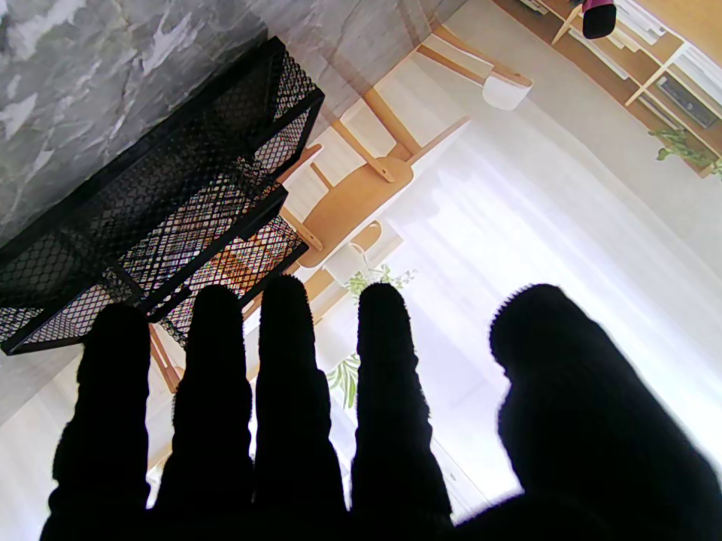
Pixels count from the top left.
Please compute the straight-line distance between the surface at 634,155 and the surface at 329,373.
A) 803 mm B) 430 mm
B) 430 mm

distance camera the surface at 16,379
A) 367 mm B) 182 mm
A) 367 mm

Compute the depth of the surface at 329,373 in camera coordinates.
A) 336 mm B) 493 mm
B) 493 mm

